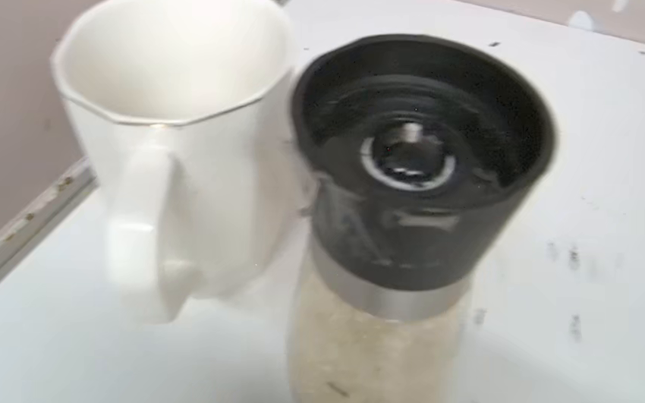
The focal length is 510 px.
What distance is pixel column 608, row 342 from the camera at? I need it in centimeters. Somewhere near 23.7 centimeters.
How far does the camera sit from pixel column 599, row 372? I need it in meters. Its depth is about 0.229 meters.
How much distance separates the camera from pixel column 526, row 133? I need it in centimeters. Pixel column 526, row 133 sits about 13.3 centimeters away.
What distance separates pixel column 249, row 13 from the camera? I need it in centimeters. I'd estimate 19.5 centimeters.
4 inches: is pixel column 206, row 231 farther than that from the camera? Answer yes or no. Yes
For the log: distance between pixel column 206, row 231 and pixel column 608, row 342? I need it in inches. Somewhere around 6.9 inches.
